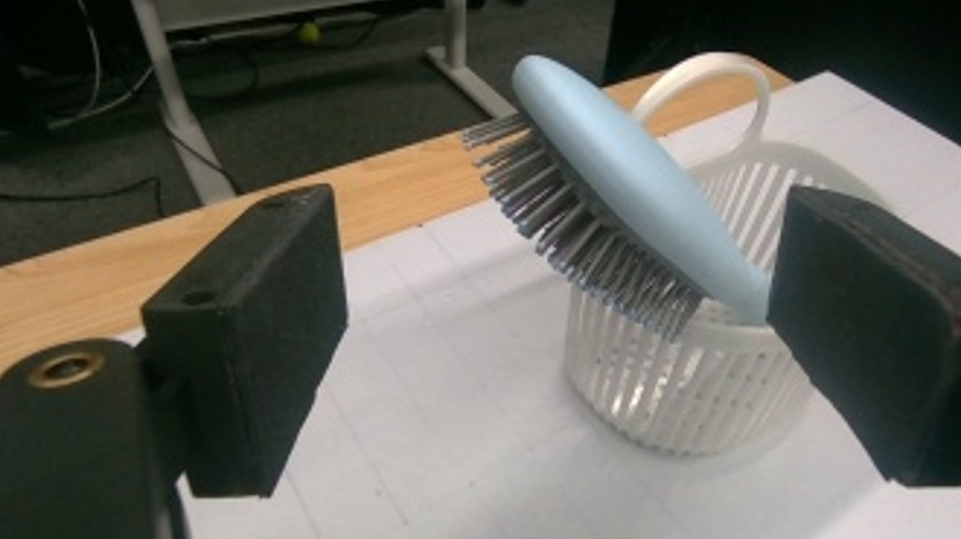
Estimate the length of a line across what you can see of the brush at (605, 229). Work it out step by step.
True size ~ 4.3 cm
Edges: (562, 273), (673, 162)
Size in pixels = sqrt((673 - 562)**2 + (273 - 162)**2) = 157 px
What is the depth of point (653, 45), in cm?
139.9
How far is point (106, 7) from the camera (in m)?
1.299
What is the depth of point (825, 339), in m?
0.098
